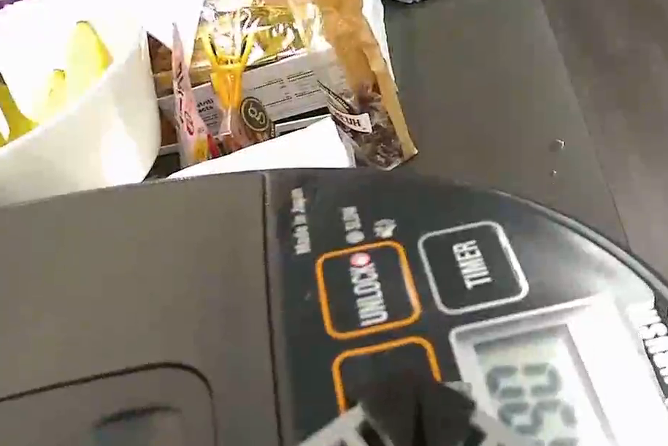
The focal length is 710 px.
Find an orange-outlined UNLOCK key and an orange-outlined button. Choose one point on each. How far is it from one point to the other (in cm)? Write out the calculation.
Orange-outlined UNLOCK key: at (366, 284), depth ≈ 14.1 cm
Orange-outlined button: at (424, 345), depth ≈ 13.0 cm
Gap across the image ≈ 1.6 cm
Depth gap = 14.1 - 13.0 = 1.1 cm
Total distance = √(gap across the image² + depth gap²) = √(1.6² + 1.1²) = 1.9 cm
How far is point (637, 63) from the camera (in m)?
2.188
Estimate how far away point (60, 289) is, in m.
0.149
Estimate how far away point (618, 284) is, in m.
0.136
